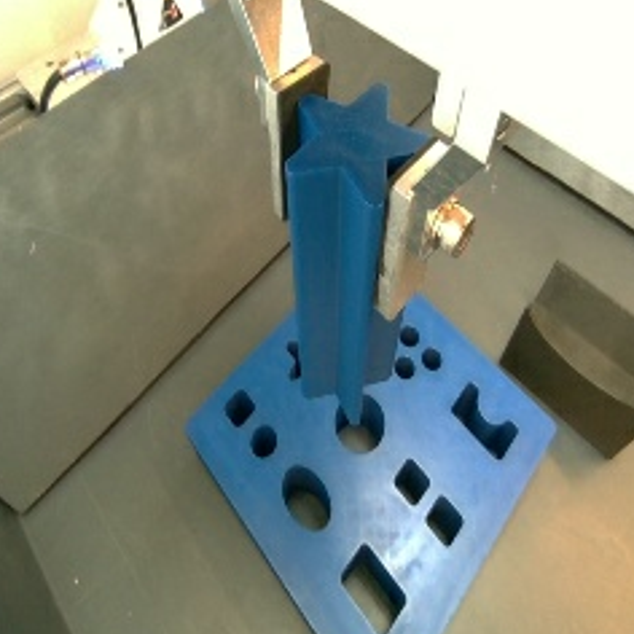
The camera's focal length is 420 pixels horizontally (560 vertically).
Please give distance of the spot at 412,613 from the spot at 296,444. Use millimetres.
The Euclidean distance from the spot at 412,613 to the spot at 296,444 measures 132 mm.
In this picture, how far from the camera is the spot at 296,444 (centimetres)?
The spot at 296,444 sits 36.0 cm from the camera.
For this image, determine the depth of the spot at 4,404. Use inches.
The spot at 4,404 is at a depth of 13.7 in.
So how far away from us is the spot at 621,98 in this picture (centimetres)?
From the viewpoint of this photo, the spot at 621,98 is 6.4 cm away.
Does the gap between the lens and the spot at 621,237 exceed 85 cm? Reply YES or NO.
NO
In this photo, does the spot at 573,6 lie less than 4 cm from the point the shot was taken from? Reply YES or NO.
NO
